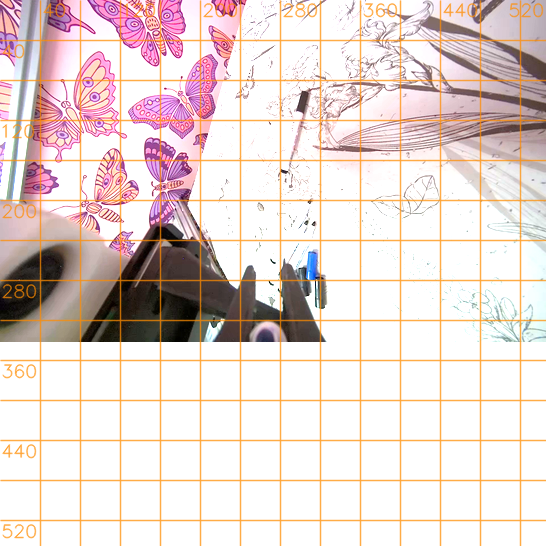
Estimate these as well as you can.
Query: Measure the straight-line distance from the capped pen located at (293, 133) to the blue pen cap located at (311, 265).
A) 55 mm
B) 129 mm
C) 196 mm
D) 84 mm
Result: C
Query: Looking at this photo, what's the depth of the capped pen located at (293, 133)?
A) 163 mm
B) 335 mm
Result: B
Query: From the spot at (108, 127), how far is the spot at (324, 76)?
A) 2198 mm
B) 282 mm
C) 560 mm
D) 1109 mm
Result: C
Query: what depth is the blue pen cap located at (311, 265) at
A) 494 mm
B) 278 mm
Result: B
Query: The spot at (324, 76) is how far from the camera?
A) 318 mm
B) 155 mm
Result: A
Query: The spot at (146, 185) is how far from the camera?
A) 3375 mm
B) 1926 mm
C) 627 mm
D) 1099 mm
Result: C
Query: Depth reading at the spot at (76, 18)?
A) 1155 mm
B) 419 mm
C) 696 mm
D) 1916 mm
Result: B
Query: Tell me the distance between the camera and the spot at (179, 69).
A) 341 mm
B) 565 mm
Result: B
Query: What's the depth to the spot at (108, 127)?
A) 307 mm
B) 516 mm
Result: B
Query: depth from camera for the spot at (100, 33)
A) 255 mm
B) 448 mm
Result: B
